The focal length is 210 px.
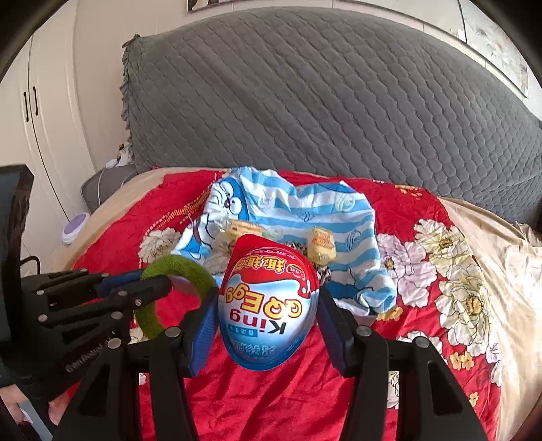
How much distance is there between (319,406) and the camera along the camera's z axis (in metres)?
0.168

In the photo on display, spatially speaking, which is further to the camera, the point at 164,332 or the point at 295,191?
the point at 295,191

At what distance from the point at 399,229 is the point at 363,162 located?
28.7cm

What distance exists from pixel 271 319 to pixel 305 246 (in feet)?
0.805

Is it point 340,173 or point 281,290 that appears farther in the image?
point 340,173

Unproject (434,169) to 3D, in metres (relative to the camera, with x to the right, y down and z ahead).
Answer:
(0.536, -0.220, 0.494)

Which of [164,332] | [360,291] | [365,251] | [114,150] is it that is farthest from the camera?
[114,150]

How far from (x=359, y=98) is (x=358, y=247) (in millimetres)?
442

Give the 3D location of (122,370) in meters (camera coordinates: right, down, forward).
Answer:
(-0.050, 0.045, 0.047)

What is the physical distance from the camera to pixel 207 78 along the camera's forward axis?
0.482 metres

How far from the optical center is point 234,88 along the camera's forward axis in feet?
1.627

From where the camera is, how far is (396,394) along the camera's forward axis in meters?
0.156

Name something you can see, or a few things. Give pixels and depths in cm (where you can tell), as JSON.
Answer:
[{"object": "egg", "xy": [267, 305], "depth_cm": 8.4}, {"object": "quilt", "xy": [271, 400], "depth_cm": 18.1}, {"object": "ring", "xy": [183, 271]}, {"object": "cloth", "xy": [298, 210], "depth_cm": 37.7}]

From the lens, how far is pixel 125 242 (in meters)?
0.358

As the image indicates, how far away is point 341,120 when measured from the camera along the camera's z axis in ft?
1.643

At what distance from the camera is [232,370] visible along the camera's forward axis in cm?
21.0

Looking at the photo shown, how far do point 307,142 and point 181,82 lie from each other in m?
0.459

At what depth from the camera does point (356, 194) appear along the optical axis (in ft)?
1.101
